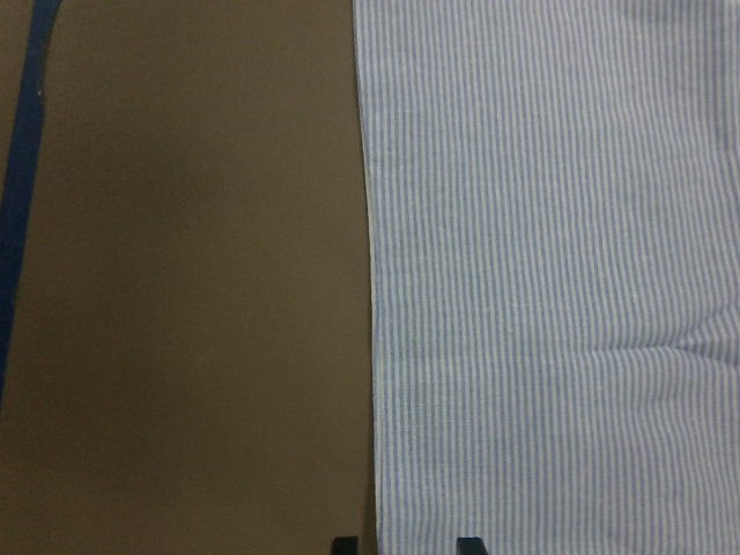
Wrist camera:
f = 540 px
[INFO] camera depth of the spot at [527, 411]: 6.8 inches.
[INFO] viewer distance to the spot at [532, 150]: 7.4 inches.
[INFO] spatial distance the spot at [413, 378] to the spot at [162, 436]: 3.2 inches.
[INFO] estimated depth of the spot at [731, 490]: 6.8 inches.
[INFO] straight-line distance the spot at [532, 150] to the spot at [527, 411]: 3.5 inches.
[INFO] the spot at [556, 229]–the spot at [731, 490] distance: 4.0 inches.
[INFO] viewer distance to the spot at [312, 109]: 7.4 inches.
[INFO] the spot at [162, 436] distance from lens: 6.6 inches.
